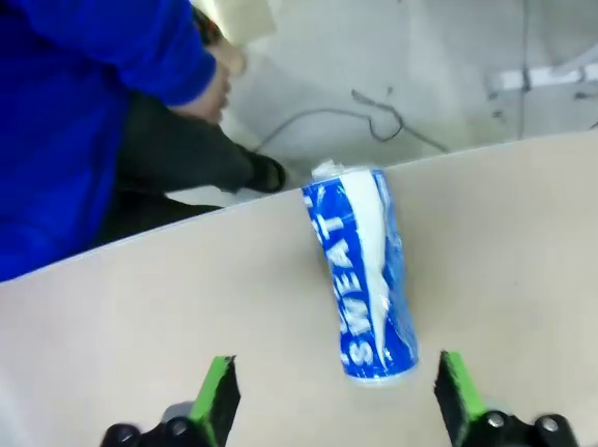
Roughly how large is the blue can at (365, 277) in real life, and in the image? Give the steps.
True span ≈ 12.6 cm
Endpoints: (342, 173), (389, 377)
Span in pixels = sqrt((389 - 342)^2 + (377 - 173)^2) = 209 px
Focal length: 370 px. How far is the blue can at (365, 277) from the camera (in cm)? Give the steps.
Depth = focal length * true span / span in pixels = 370 * 12.6 / 209 = 22.3 cm
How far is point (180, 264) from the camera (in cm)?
28.1
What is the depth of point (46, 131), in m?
0.25
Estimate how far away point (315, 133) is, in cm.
111.2
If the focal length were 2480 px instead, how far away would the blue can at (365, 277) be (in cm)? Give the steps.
Depth = focal length * true span / span in pixels = 2480 * 12.6 / 209 = 149.5 cm
